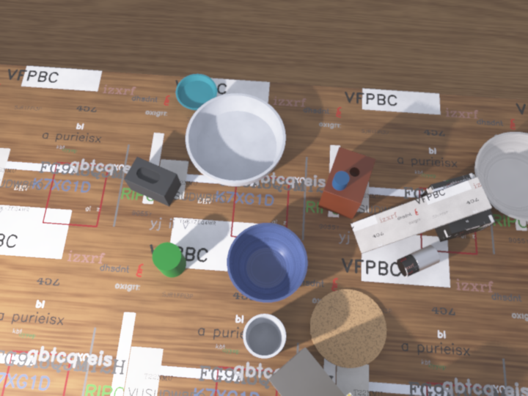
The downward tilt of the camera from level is 70 deg.
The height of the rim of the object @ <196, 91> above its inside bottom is 0.8 cm.
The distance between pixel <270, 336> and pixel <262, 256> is 10.5 cm.
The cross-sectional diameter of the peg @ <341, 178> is 1.9 cm.
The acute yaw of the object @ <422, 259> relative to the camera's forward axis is 65 deg.
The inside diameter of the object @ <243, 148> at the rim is 13.3 cm.
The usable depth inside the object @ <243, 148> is 3.0 cm.
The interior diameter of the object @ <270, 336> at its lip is 4.5 cm.
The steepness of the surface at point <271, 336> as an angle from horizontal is 0 deg.
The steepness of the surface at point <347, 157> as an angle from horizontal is 0 deg.
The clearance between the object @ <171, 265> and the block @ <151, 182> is 6.4 cm.
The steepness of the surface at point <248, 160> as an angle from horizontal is 0 deg.
